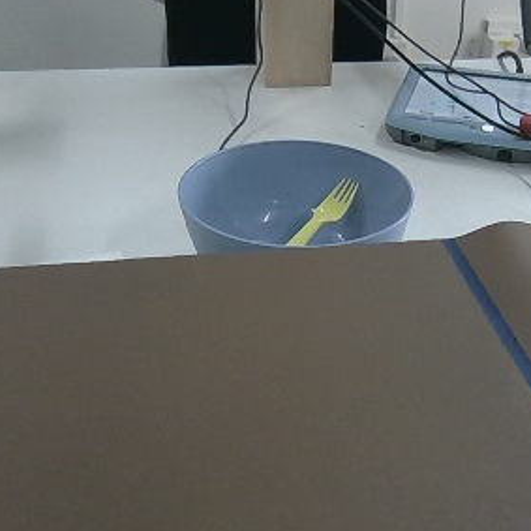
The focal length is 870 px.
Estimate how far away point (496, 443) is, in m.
0.474
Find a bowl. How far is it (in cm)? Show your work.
Location: (250, 194)
Endpoints: (179, 200), (409, 187)
Apparent size = √((409 − 179)² + (200 − 187)²) = 230 px
Actual size ≈ 19.3 cm
Depth = focal length × actual size / apparent size = 870 × 19.3 / 230 = 73.0 cm
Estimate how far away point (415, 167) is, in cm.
98.8
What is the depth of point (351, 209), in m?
0.782
